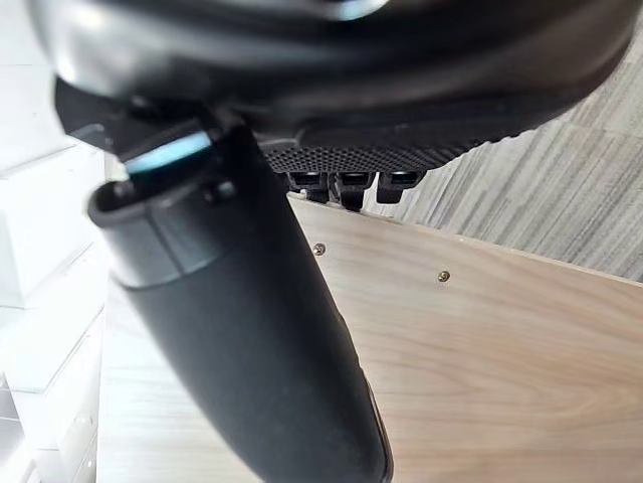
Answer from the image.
how far past the surface at (364, 46) is the surface at (547, 342), depth-wise
[A] 18.0 centimeters [B] 36.7 centimeters [C] 8.8 centimeters
Answer:
[A]
What's the additional depth of the surface at (502, 202) compared with the surface at (582, 385)?
[A] 132.1 centimeters [B] 79.9 centimeters
Answer:
[B]
Estimate the camera's range to the surface at (304, 300).
[A] 13.4 centimeters [B] 2.8 centimeters [C] 6.1 centimeters
Answer:
[C]
How far is the surface at (514, 283) to the surface at (582, 385)?
[A] 13.8 centimeters [B] 7.5 centimeters
Answer:
[A]
Based on this photo, what's the distance between the surface at (304, 300) and the surface at (364, 46)?
[A] 1.0 centimeters [B] 2.1 centimeters [C] 4.4 centimeters [D] 9.2 centimeters
Answer:
[C]
I need to know which is nearer the camera, the surface at (330, 442) or the surface at (514, 283).
[A] the surface at (330, 442) [B] the surface at (514, 283)
Answer:
[A]
how far apart the surface at (502, 202) and the surface at (330, 442)
[A] 116.8 centimeters [B] 185.4 centimeters
Answer:
[A]
